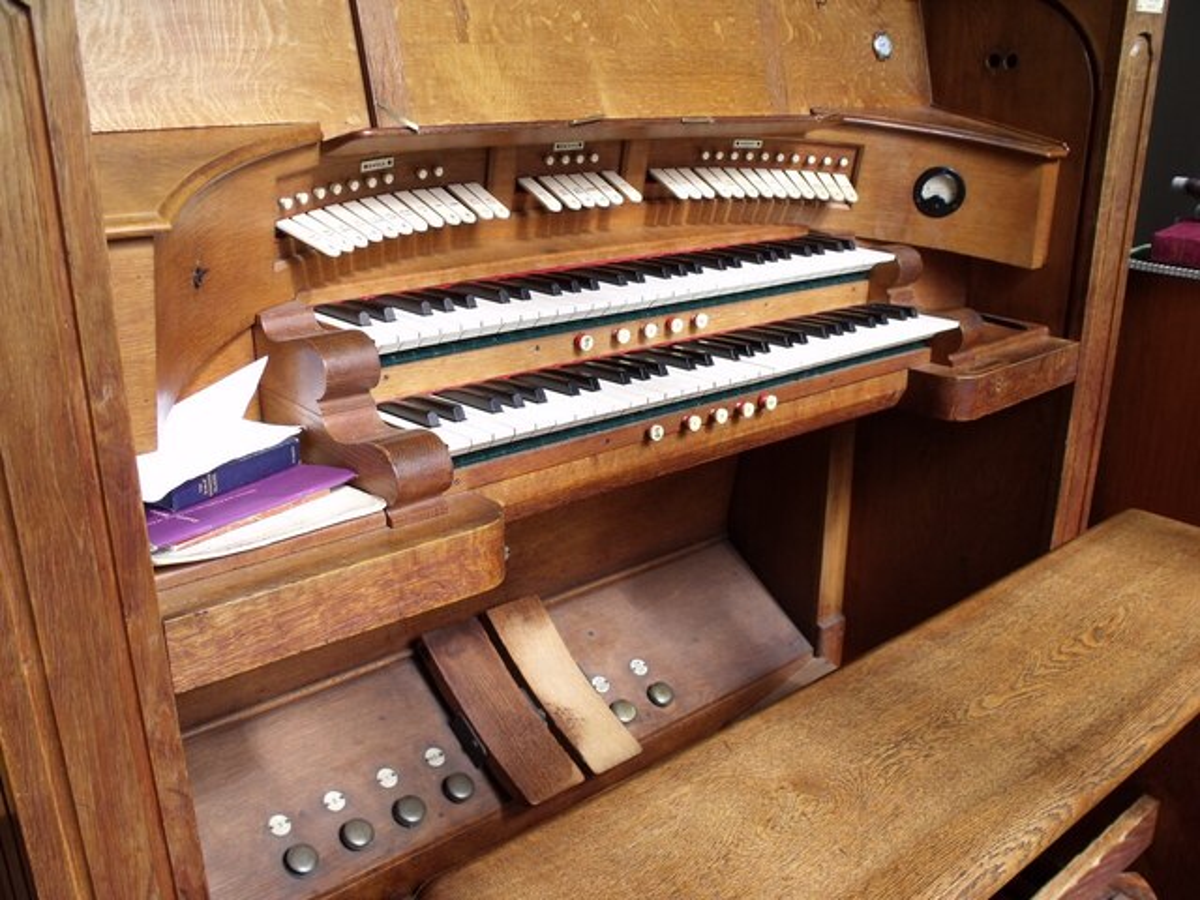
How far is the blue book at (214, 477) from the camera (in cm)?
141.5
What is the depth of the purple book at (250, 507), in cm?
138.4
